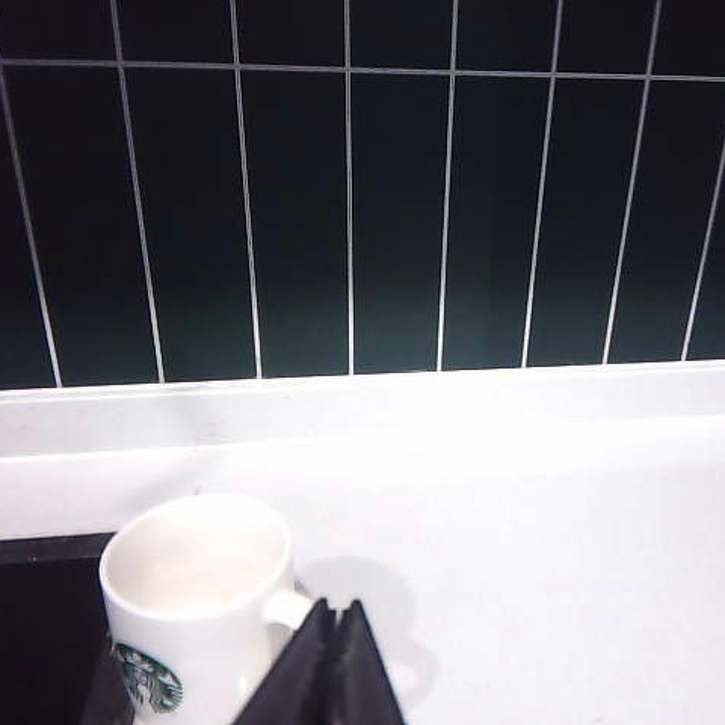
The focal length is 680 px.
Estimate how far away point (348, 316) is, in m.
0.57
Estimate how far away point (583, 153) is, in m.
0.55
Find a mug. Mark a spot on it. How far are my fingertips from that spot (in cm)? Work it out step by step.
Where the fingertips would meet: at (346, 627), depth ≈ 9.6 cm
Mug: at (195, 574), depth ≈ 35.9 cm
Ahead = object depth - fingertip depth = 35.9 - 9.6 = 26.3 cm
Right of the fingertips ≈ -10.3 cm
Down from the fingertips ≈ 7.4 cm
Straight-line distance = √(ahead² + right² + down²) = √(26.3² + (-10.3)² + 7.4²) = 29.2 cm
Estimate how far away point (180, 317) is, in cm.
54.3
